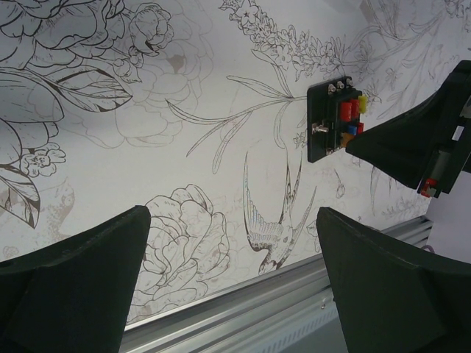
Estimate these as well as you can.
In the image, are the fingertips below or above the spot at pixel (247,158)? Below.
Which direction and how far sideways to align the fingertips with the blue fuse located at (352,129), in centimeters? Right by 13.6 centimeters.
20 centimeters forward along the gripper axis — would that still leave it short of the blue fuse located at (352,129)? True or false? False.
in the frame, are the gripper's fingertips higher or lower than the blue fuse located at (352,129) Lower.
